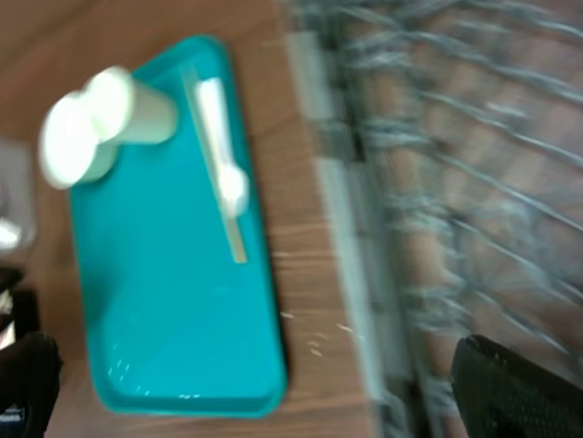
**What is the fingertip distance to the teal tray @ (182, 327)? In centimetres, please.**
41.6 centimetres

**Sideways distance, fingertips to the cup @ (133, 110)? In centimetres, please.**
left 12.7 centimetres

**how far till the fingertips are even with the cup @ (133, 110)
In centimetres, please.**
35.8 centimetres

